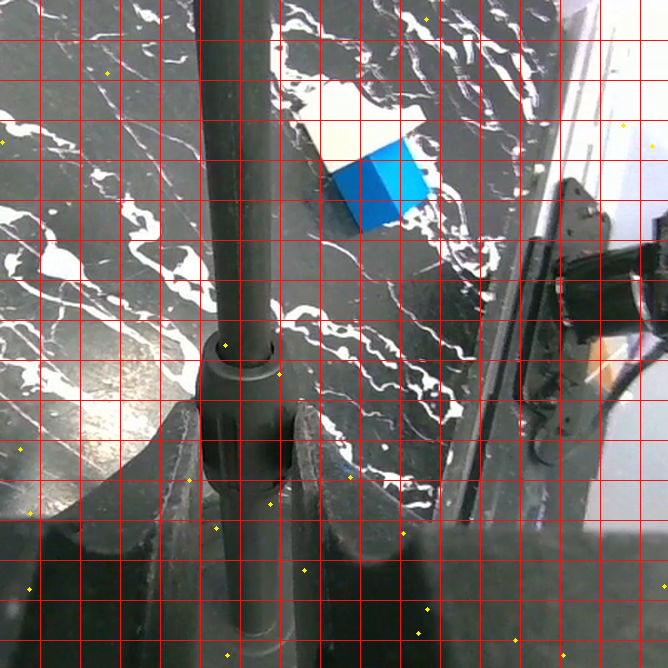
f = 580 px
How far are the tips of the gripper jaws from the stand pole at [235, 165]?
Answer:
7.2 cm
